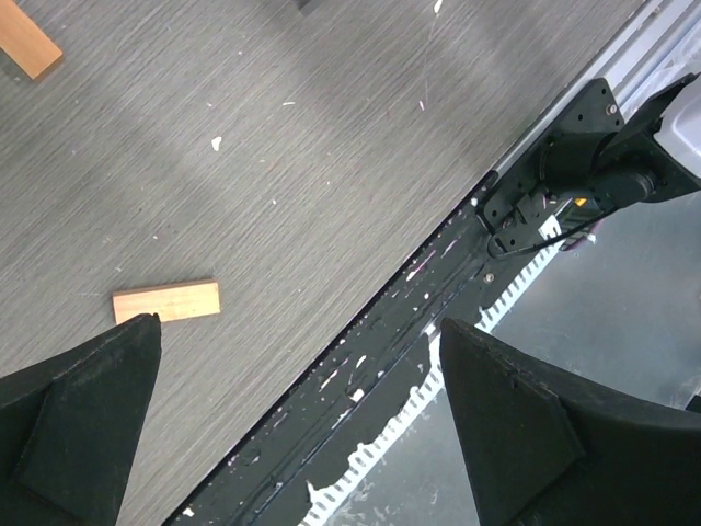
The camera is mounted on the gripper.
Q: Judged from the camera's view, is the sentence 'the rectangular wooden block at <182, 300> is not on the gripper's left' false or true?
A: False.
Q: If the image were rotated 180 degrees, which side would the rectangular wooden block at <182, 300> be on, left or right?
A: Right.
